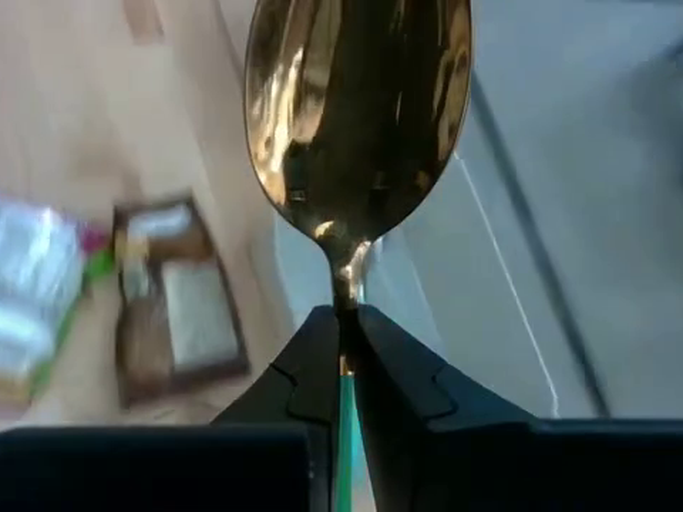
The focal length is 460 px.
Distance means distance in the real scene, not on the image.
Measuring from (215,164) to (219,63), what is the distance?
0.084 meters

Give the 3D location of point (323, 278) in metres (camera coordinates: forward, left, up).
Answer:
(0.335, 0.013, -0.016)

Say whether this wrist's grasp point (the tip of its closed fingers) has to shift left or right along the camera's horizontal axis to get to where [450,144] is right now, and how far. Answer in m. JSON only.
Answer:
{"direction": "right", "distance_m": 0.020}

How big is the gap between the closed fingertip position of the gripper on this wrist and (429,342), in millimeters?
265

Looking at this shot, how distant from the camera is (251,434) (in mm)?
35

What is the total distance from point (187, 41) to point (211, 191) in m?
0.119

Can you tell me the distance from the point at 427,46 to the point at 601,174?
7.421 ft

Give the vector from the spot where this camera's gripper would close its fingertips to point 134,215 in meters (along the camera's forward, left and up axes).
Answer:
(0.146, 0.121, 0.041)

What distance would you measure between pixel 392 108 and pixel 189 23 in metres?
0.313

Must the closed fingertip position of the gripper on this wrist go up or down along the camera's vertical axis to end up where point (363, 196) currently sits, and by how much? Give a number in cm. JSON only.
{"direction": "up", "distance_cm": 3.0}

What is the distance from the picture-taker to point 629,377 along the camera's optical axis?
179.6 centimetres

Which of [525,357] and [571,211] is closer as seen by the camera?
[525,357]

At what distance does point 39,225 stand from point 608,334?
1985mm

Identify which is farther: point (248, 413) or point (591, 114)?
point (591, 114)

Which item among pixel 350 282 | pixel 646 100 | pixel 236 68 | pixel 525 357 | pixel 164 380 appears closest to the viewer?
pixel 350 282

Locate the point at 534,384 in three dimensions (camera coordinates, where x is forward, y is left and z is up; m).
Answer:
(0.306, -0.124, -0.083)

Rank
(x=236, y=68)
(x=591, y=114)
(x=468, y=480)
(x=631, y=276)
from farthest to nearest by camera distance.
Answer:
(x=591, y=114), (x=631, y=276), (x=236, y=68), (x=468, y=480)

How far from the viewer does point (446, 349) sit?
37.3cm

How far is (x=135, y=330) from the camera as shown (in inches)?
10.32

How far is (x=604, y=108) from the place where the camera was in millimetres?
2187

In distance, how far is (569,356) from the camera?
5.555 feet

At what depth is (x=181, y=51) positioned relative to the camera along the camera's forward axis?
0.331 meters

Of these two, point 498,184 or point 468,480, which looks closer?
point 468,480

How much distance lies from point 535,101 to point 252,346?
2.029 meters

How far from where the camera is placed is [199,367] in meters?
0.278

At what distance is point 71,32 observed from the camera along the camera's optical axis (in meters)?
0.298

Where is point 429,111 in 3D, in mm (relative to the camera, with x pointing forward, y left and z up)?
(95, -18, 29)
